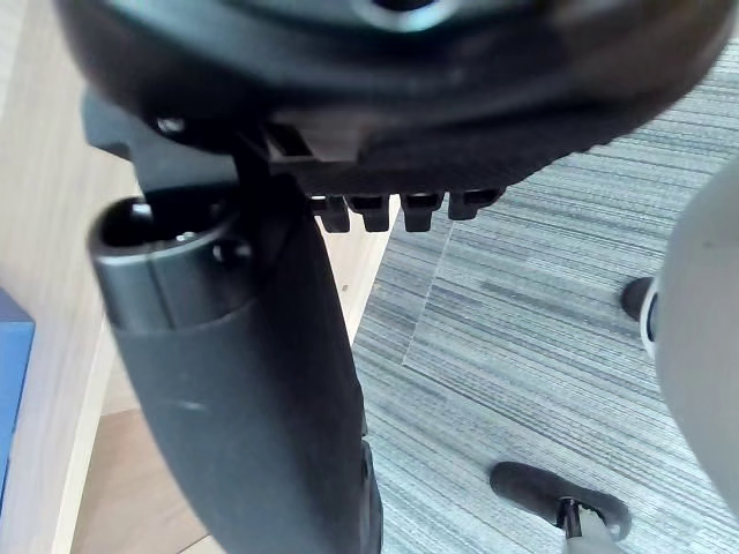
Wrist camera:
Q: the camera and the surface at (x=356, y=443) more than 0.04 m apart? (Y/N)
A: Y.
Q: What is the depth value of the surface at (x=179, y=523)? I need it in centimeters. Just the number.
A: 53.3
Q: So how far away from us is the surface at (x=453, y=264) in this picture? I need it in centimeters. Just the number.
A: 64.0
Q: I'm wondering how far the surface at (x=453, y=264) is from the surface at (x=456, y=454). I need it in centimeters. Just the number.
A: 33.8
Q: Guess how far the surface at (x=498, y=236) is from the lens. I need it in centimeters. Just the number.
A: 60.6
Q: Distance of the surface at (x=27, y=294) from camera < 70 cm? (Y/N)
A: Y.
